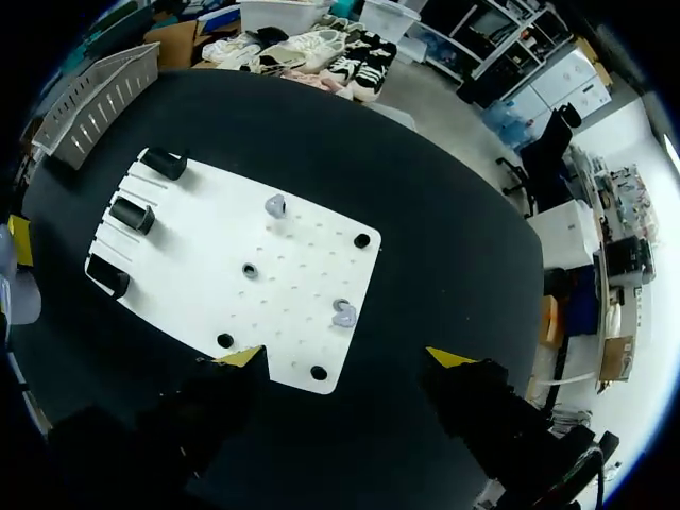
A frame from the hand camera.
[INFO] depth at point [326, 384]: 17.4 centimeters
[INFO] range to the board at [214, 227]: 17.1 centimeters
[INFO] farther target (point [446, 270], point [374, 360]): point [446, 270]
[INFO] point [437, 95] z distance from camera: 165.3 centimeters
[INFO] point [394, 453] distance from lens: 18.3 centimeters
